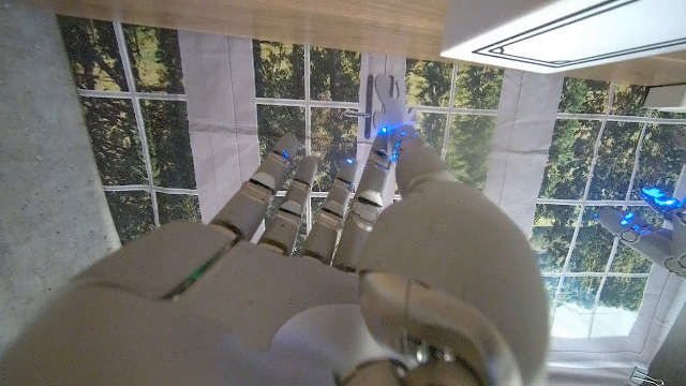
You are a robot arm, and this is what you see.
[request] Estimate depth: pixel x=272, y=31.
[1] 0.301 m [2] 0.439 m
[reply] [2] 0.439 m
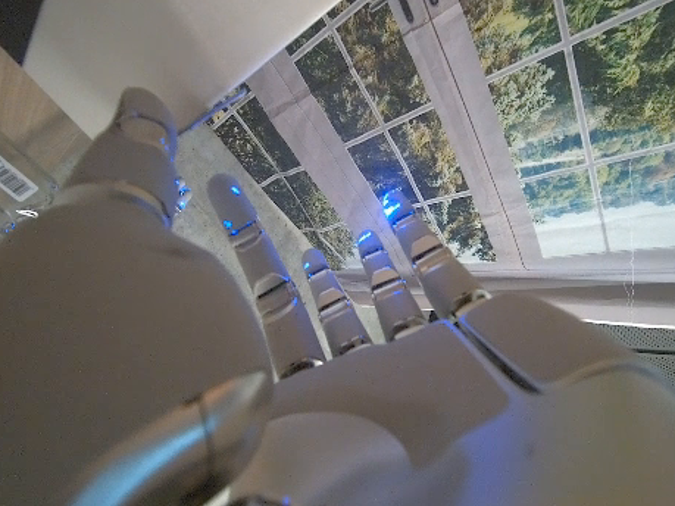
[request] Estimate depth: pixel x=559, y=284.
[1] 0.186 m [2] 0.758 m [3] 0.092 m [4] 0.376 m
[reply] [2] 0.758 m
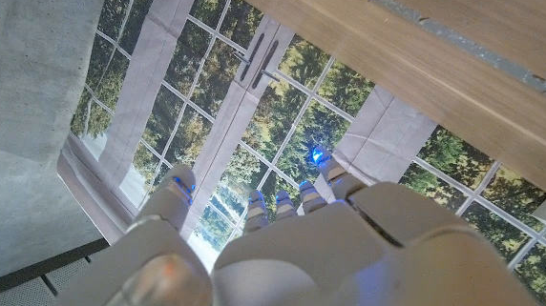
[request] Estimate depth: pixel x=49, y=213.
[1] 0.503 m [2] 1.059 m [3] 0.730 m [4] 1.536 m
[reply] [2] 1.059 m
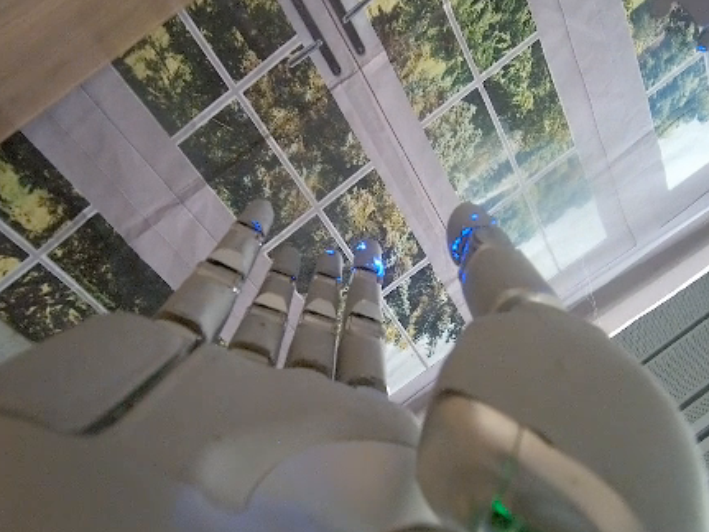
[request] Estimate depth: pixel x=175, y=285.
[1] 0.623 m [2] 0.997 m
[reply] [1] 0.623 m
